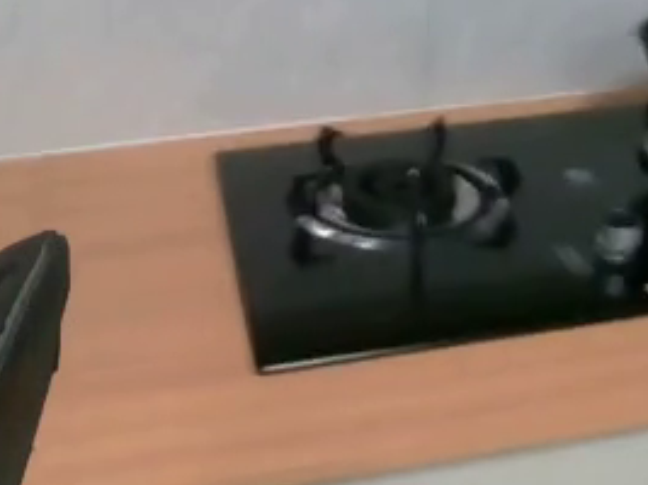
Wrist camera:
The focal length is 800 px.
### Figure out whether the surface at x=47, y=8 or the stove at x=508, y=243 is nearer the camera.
The stove at x=508, y=243.

